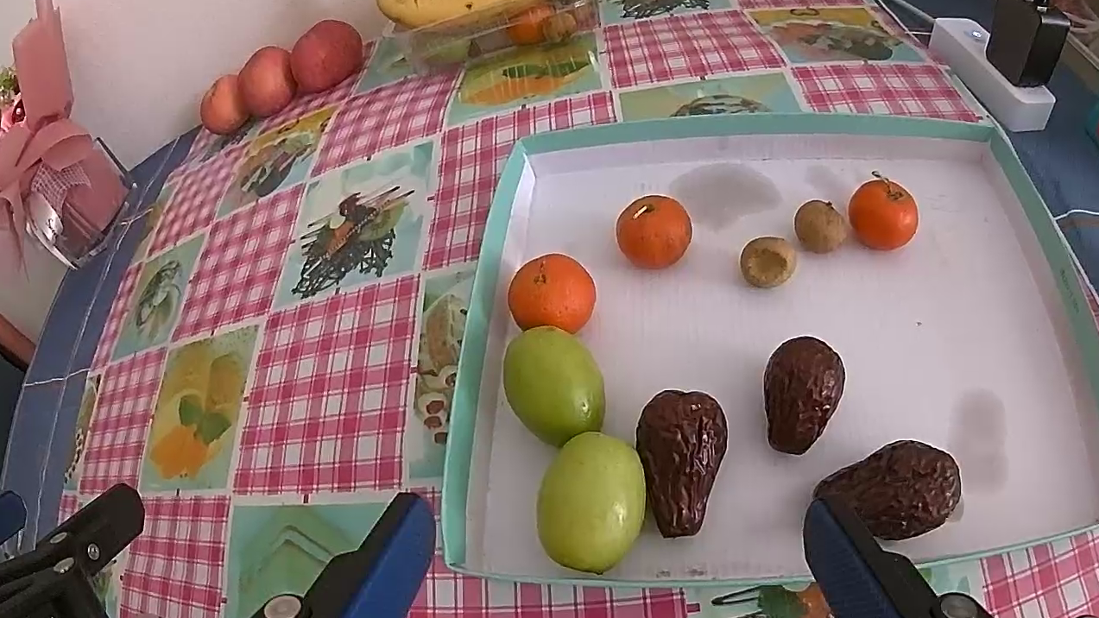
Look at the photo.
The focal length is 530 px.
**Question:** Determine the physical width of the dark wrinkled brown fruit near (683, 428). (in centimeters)
**Answer:** around 2.9 cm

**Question:** Tell me the actual length of the dark wrinkled brown fruit near (683, 428). (in centimeters)
**Answer:** around 5.4 cm

**Question:** Give the 3D distance separating the dark wrinkled brown fruit near (683, 428) and the charger near (1018, 34). (in centimeters)
**Answer:** around 35.5 cm

**Question:** Given the charger near (1018, 34) and the dark wrinkled brown fruit near (683, 428), return the one closer to the camera.
**Answer:** the dark wrinkled brown fruit

